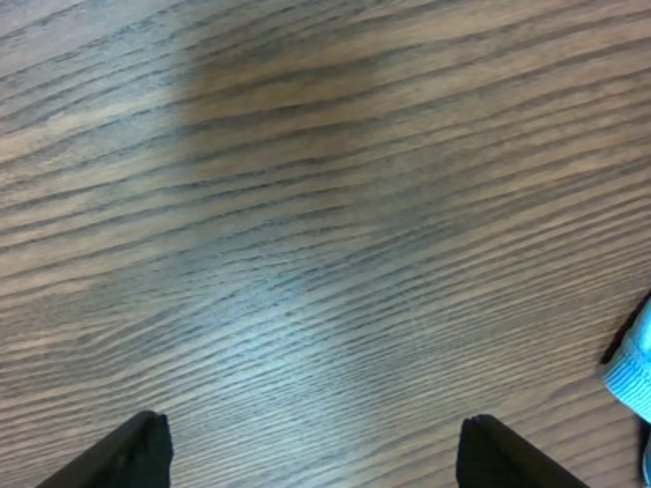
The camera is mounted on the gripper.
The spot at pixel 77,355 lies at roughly 18.9 centimeters from the camera.
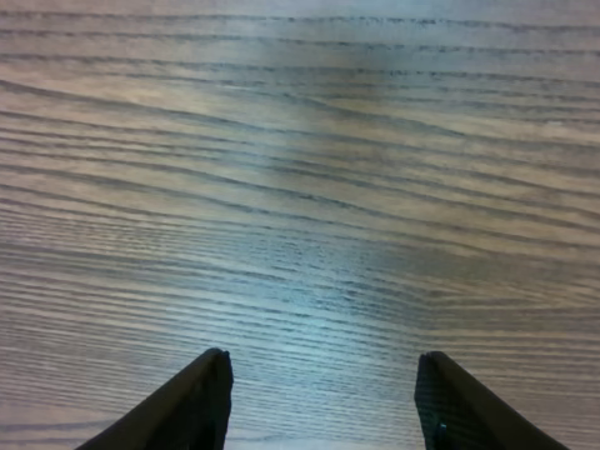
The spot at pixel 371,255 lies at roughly 16.5 centimeters from the camera.
